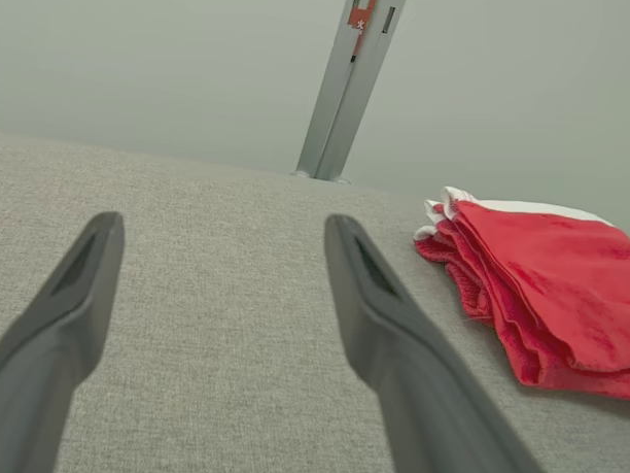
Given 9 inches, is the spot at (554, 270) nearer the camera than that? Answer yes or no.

no

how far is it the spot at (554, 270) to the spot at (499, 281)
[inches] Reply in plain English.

Somewhere around 1.5 inches.

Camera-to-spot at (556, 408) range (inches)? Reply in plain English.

It's about 12.0 inches away.

